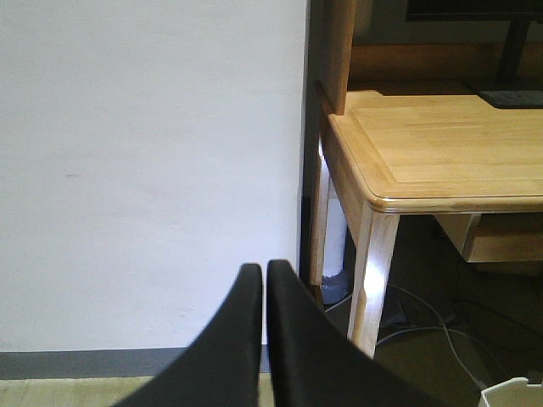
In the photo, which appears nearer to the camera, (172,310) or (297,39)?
(297,39)

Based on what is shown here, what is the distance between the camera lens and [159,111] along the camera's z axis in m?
0.766

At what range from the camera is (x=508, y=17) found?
2.534 ft

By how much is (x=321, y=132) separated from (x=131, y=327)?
2.161 ft

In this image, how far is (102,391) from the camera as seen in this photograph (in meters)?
1.076

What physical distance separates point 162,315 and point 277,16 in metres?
0.725

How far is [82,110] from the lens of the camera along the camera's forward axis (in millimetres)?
759

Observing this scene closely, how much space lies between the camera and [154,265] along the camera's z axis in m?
0.942

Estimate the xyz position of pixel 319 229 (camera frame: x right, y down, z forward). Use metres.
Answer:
(0.155, 0.121, 1.162)

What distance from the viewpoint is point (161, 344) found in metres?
1.069

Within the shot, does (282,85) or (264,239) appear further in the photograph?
(264,239)

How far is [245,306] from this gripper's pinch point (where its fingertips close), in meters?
0.030

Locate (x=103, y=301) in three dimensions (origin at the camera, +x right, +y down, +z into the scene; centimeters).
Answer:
(-37.6, 27.1, 99.1)

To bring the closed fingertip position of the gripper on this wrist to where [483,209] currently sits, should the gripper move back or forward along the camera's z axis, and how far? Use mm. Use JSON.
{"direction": "forward", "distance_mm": 415}

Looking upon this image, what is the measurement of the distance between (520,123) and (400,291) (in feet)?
2.702

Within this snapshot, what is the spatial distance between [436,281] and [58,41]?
1329 mm

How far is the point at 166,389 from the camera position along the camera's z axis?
6.2cm

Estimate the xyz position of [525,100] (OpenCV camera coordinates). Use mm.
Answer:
(506, -165, 821)

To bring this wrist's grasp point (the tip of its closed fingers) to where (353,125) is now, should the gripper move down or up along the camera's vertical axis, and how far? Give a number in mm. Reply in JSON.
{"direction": "up", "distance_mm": 137}

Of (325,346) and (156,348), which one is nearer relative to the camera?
(325,346)

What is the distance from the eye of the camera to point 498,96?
846mm

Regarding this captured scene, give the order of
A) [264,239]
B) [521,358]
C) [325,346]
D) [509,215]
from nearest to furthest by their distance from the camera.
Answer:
[325,346] < [509,215] < [264,239] < [521,358]

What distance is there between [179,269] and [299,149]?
0.391 metres

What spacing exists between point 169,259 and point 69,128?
34.5 cm

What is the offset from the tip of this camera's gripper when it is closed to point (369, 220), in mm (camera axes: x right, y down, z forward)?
(145, 17, 455)

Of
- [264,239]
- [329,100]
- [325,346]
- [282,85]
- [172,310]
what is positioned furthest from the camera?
[172,310]

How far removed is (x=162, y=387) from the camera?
63mm
